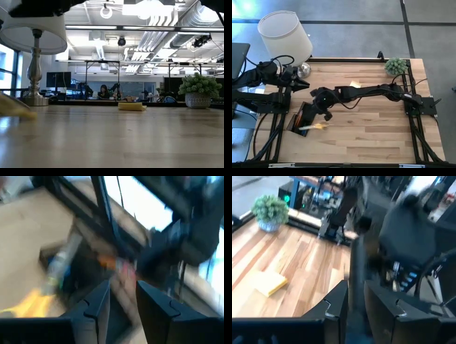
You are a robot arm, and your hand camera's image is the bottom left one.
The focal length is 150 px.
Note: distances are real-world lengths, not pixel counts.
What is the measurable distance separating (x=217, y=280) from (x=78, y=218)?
1.687 feet

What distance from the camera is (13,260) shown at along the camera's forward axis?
269 millimetres

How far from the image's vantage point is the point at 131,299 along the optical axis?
0.336 m

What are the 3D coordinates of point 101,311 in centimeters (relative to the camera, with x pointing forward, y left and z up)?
(6.5, 0.5, -2.2)

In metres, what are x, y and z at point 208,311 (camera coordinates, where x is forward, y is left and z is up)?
(0.410, -0.261, -0.139)

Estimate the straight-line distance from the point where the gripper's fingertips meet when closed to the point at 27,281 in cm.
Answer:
22.0

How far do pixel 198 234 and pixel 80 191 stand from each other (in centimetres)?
32.3

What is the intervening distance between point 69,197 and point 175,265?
1.044 ft

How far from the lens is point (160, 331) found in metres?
0.067

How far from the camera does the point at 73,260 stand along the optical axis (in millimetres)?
285

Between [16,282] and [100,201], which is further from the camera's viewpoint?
[100,201]

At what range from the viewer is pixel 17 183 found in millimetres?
322

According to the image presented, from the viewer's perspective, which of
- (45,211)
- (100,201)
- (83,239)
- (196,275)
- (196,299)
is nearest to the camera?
(83,239)

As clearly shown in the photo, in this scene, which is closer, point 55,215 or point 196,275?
point 55,215

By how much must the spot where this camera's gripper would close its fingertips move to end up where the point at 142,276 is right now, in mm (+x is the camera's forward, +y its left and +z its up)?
(258, -63, -21)

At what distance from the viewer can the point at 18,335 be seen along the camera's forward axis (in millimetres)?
35

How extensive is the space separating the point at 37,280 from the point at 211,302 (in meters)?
0.481

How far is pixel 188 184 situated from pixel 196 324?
0.712 m

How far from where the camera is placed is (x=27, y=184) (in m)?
0.337

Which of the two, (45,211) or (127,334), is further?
(45,211)

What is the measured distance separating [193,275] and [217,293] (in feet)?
0.345

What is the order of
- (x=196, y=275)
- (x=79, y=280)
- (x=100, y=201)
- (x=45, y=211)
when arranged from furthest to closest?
(x=196, y=275)
(x=45, y=211)
(x=100, y=201)
(x=79, y=280)

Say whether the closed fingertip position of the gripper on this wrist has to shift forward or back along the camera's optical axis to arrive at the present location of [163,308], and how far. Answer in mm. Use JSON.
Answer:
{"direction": "back", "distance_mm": 44}

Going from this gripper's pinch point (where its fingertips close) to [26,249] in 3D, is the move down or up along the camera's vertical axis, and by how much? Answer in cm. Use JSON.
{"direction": "up", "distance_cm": 3.9}

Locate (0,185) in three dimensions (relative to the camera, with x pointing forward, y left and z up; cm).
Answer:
(33.7, 25.3, 16.9)

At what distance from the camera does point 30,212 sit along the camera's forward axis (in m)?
0.339

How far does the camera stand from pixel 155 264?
379 millimetres
